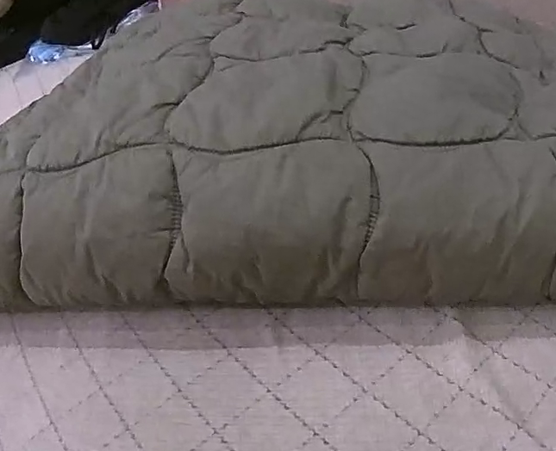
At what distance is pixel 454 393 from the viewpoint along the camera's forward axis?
0.779ft

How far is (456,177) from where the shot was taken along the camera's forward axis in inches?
9.85

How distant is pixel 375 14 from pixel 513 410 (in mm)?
342

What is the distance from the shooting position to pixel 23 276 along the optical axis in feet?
0.930

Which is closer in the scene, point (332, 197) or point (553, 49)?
point (332, 197)

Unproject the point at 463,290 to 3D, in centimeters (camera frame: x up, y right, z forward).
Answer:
(-3.3, 9.5, 26.0)

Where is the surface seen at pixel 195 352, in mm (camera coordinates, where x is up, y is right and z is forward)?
(-67, -47, 283)

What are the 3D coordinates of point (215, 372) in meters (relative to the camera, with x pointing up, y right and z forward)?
(-0.075, -0.034, 0.270)

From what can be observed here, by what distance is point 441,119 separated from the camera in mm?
270

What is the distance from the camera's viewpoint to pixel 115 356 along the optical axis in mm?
290

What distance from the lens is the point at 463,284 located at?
258 millimetres

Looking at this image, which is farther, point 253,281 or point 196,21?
point 196,21

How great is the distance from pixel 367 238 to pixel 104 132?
0.160 m

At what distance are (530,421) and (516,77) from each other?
218 mm

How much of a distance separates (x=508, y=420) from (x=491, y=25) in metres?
0.314

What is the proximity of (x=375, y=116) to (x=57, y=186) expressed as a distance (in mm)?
177

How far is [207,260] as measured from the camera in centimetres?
26.2

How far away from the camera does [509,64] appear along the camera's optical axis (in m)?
0.331

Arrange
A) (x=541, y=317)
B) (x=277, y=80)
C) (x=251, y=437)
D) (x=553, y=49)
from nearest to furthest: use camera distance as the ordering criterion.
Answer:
(x=251, y=437) → (x=541, y=317) → (x=277, y=80) → (x=553, y=49)

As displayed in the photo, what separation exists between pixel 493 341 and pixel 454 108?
12.9 centimetres

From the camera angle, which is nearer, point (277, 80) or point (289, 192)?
point (289, 192)

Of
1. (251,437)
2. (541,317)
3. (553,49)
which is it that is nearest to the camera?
(251,437)

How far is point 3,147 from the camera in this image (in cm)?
34.0
